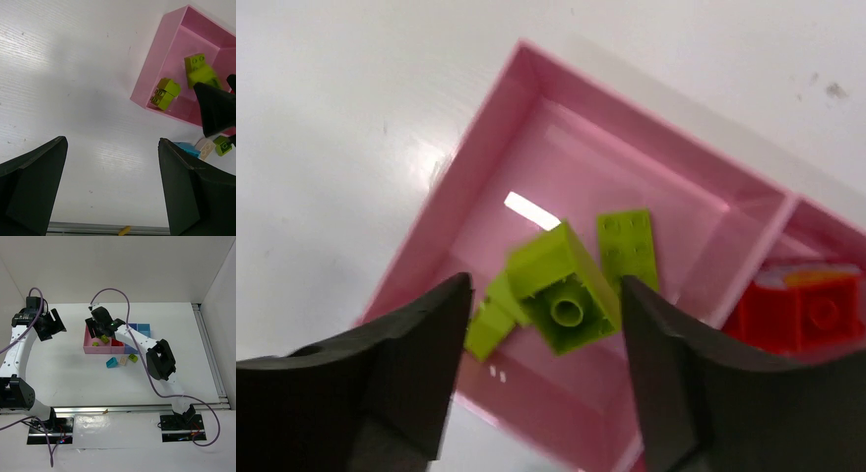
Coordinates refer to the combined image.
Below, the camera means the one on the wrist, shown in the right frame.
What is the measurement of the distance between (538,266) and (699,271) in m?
0.113

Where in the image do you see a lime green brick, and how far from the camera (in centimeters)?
(566,295), 16.7 centimeters

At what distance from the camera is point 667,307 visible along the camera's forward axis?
10.6 centimetres

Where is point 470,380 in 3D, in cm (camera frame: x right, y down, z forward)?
(-4.7, 7.7, 20.0)

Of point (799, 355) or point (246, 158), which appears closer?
point (799, 355)

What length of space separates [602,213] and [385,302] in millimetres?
138

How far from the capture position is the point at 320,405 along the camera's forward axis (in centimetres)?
5.8

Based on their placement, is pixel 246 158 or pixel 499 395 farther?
pixel 246 158

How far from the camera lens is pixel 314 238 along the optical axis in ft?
0.879

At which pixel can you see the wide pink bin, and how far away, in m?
[481,167], 0.229 m

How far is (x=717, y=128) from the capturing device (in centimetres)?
24.8

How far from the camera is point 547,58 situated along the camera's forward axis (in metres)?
0.184

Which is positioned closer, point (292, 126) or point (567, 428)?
point (567, 428)

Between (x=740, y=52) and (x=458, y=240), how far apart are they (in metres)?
0.221

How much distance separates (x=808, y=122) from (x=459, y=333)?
247mm

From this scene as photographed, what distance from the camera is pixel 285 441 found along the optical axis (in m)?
0.056

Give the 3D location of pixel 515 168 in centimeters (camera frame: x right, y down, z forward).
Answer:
(-2.9, -4.2, 25.4)

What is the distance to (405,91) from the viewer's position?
263 millimetres

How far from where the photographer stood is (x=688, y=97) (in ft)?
0.818
